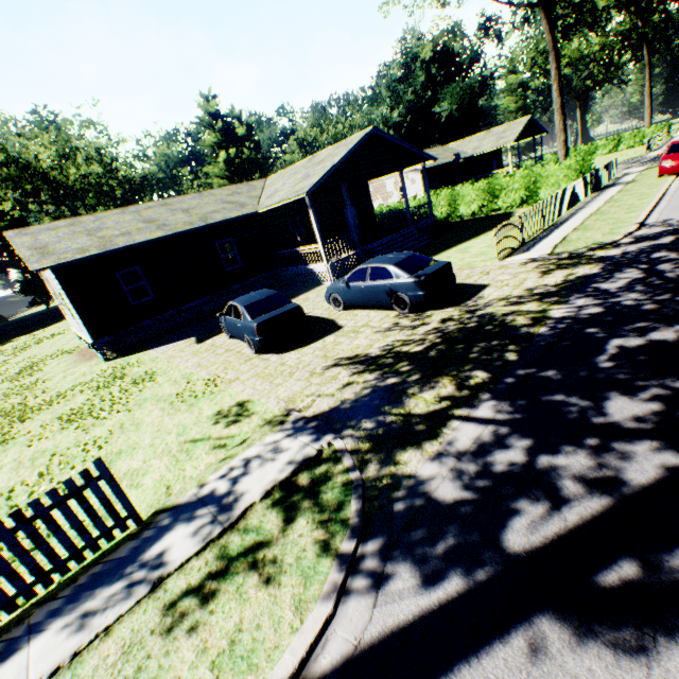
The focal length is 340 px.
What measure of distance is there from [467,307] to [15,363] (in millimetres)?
27691

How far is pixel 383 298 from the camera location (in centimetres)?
1091

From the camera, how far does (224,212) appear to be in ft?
59.6

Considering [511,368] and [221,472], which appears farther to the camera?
[511,368]

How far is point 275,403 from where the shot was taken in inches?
302

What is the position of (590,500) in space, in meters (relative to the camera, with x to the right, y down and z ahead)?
(2.74, 1.76, 3.71)

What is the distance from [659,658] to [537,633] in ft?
2.59

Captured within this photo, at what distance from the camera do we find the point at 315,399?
7336 millimetres

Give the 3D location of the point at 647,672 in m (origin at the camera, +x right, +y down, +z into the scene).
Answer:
(2.23, 2.41, 2.46)

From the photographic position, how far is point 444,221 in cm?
2800

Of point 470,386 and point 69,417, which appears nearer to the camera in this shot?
point 470,386

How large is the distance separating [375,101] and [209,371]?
67410mm

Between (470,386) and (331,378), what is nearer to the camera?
(470,386)

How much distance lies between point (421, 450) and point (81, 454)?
794cm

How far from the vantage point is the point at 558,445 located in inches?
177

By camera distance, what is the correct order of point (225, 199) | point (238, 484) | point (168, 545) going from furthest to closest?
point (225, 199) → point (238, 484) → point (168, 545)

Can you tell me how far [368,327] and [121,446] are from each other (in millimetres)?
7070

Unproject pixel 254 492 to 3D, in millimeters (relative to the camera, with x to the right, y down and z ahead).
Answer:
(-1287, 2311, 5117)

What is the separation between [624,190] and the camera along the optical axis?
18500 millimetres

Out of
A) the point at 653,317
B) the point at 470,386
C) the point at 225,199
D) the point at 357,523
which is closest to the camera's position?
the point at 357,523

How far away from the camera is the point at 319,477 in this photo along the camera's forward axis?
502 cm

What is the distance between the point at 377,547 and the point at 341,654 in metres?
1.02

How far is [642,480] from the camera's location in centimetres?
376
